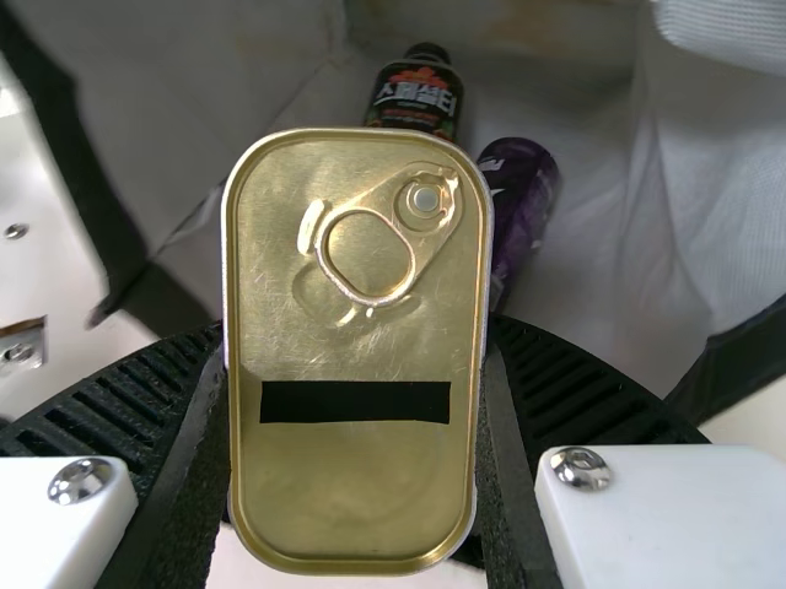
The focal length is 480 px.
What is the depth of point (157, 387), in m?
0.089
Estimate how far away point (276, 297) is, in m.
0.097
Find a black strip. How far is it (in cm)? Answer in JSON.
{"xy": [357, 403], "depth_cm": 10.0}
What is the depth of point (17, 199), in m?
0.376
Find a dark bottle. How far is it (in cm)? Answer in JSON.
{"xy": [418, 100], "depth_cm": 31.3}
